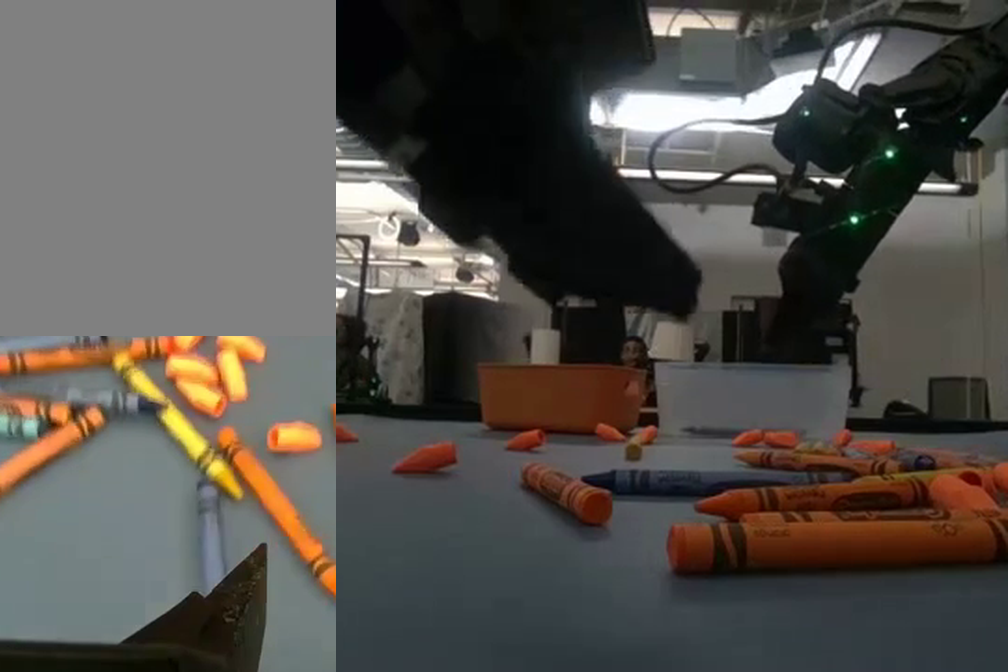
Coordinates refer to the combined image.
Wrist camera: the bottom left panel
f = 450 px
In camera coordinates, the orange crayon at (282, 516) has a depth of 170 millimeters.
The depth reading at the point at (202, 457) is 186 millimeters.
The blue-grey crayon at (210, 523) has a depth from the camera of 172 millimeters.
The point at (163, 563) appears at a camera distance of 171 millimeters.
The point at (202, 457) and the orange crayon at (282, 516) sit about 42 millimeters from each other.
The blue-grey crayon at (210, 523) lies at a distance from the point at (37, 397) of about 97 millimeters.
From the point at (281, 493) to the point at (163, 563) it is 53 millimeters.
